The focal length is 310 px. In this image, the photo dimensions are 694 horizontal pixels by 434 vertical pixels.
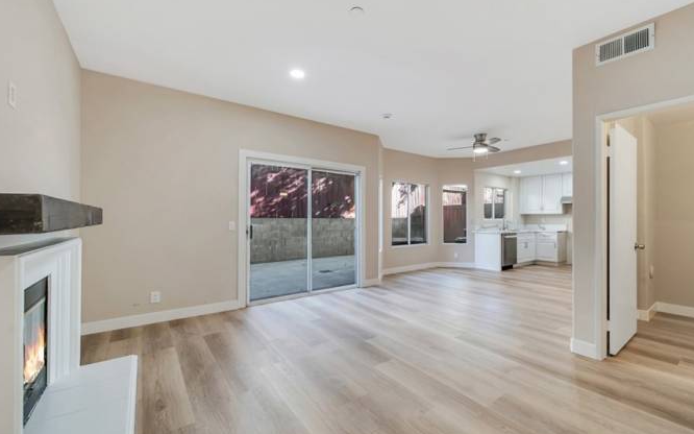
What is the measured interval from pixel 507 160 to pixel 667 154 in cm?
300

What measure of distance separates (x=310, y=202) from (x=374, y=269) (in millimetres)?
1719

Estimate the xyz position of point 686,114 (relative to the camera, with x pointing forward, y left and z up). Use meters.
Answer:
(3.25, -4.02, 1.22)

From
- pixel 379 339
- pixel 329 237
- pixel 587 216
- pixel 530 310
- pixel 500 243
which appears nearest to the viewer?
pixel 587 216

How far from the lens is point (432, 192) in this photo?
7404mm

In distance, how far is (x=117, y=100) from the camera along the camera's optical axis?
3.47 metres

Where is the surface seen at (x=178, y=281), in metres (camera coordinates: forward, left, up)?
(3.84, 1.96, -0.74)

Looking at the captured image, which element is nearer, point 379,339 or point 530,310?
point 379,339

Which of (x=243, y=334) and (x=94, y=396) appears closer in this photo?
(x=94, y=396)

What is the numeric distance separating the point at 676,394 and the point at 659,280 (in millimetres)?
2618

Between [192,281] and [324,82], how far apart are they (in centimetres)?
283

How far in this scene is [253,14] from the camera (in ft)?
7.44

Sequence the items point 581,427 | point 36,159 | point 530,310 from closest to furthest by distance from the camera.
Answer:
point 581,427 < point 36,159 < point 530,310

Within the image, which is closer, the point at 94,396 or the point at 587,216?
the point at 94,396

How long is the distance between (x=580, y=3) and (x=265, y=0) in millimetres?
2207

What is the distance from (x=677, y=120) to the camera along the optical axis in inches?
137

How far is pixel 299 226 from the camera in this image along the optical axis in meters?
4.90

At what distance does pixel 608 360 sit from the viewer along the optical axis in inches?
96.2

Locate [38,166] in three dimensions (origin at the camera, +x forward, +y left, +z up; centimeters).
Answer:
(203, 187, 32)

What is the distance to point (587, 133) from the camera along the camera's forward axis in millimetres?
2452

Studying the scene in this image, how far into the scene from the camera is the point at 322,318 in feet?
12.2

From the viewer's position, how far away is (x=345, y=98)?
12.6 ft

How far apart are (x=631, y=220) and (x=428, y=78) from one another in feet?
8.19
